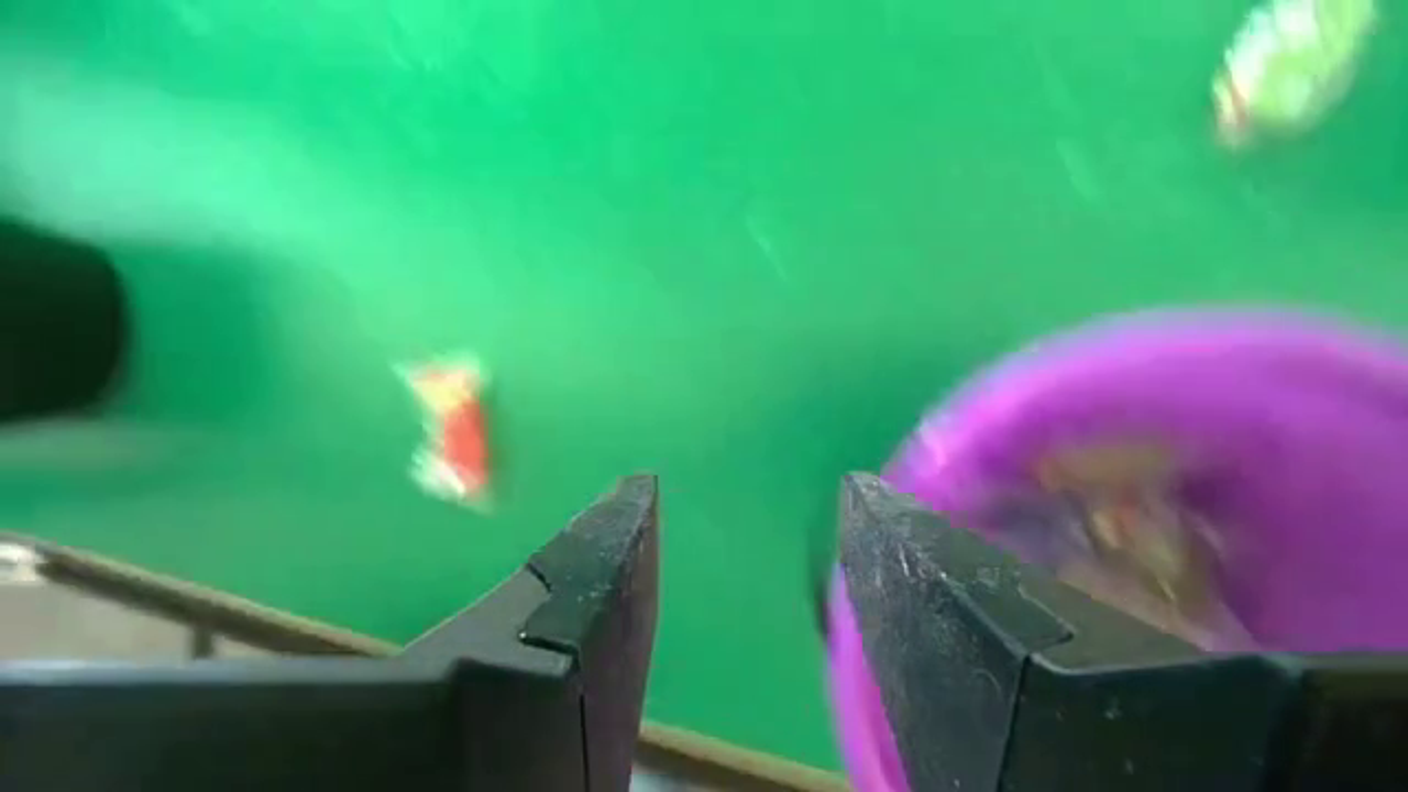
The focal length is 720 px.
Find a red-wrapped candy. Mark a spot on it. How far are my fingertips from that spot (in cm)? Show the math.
Where the fingertips would meet: at (767, 515), depth ~ 10.9 cm
Red-wrapped candy: at (452, 430), depth ~ 34.9 cm
Forward = object depth - fingertip depth = 34.9 - 10.9 = 24.0 cm
Right of the fingertips ~ -13.1 cm
Down from the fingertips ~ -0.1 cm
Total distance = sqrt(forward**2 + right**2 + down**2) = sqrt(24.0**2 + (-13.1)**2 + (-0.1)**2) = 27.3 cm
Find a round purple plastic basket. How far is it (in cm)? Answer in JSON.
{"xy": [1145, 518], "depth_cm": 25.1}
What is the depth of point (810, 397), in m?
0.309
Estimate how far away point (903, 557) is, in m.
0.081
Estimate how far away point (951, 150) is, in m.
0.289
